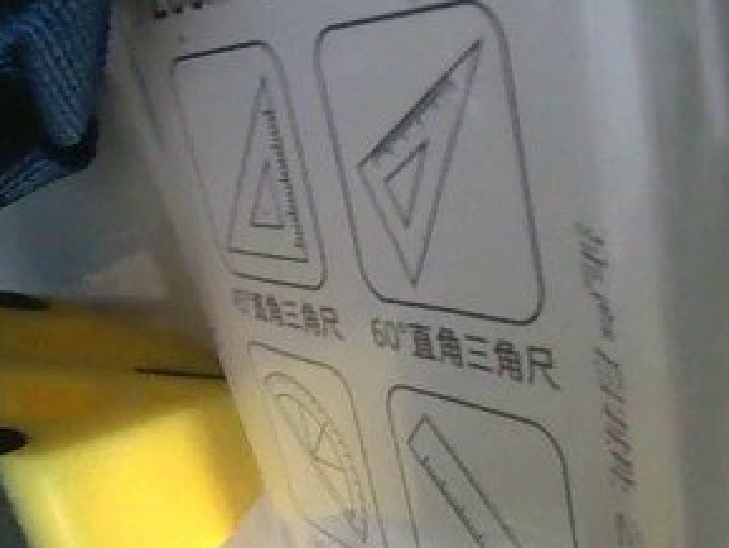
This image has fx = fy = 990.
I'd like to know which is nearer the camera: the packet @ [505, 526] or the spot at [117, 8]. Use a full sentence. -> In the depth comparison of the packet @ [505, 526] and the spot at [117, 8], the closer one is the packet @ [505, 526].
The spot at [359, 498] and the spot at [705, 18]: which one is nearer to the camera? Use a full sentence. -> Between the spot at [359, 498] and the spot at [705, 18], the one that comes first in depth is the spot at [705, 18].
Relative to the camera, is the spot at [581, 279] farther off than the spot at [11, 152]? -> Nope.
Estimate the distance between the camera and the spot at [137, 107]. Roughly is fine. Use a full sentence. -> Looking through the camera, the spot at [137, 107] is about 5 inches away.
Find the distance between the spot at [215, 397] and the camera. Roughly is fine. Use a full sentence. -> Seen from the camera, the spot at [215, 397] lies at a depth of 5 inches.
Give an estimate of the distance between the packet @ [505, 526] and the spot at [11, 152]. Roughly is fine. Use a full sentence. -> From the packet @ [505, 526] to the spot at [11, 152] it is 3 inches.
